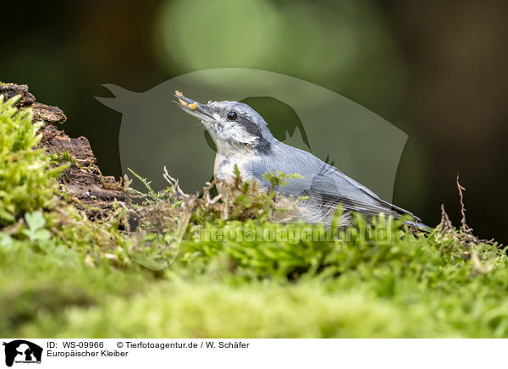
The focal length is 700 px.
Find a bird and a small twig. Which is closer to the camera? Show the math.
Bird: at (278, 156), depth ≈ 35.3 cm
Small twig: at (463, 208), depth ≈ 30.2 cm
Comparison: 30.2 < 35.3
Closer: small twig
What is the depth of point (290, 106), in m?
0.407
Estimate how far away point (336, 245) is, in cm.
23.9
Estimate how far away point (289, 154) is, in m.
0.354
